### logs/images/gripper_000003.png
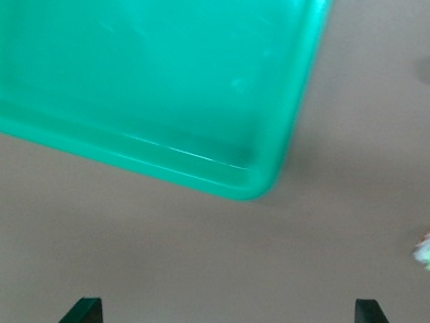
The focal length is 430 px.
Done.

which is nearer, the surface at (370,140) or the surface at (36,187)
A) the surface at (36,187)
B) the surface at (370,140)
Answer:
B
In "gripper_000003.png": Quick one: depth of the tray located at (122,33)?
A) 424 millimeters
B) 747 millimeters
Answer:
A
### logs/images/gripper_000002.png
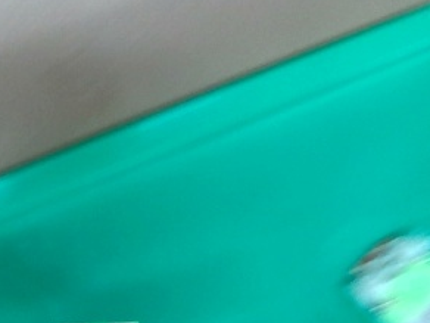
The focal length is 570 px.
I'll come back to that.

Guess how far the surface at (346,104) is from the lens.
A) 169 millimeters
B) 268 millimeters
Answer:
B
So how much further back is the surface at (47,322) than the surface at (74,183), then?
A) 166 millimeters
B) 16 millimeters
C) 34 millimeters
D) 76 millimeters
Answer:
C
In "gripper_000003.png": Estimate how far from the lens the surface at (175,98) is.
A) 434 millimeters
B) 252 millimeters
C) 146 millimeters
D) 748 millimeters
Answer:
A
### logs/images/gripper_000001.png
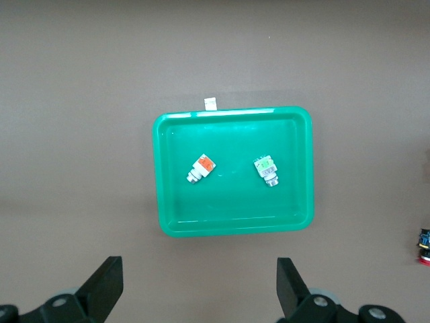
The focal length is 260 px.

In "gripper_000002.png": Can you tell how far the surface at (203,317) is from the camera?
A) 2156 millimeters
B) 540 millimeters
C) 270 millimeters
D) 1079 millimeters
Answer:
C
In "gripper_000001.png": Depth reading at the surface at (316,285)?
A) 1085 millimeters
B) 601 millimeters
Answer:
B
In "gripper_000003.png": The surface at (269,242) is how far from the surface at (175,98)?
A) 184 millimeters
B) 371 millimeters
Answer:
A
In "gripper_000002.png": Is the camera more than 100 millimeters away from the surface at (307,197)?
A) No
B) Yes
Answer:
B
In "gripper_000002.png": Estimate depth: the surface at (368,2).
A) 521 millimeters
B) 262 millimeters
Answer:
B
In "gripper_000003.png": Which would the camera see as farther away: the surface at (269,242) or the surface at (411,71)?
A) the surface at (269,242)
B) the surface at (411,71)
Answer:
A
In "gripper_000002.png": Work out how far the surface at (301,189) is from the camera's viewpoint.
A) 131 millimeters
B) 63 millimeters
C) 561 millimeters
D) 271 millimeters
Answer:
D
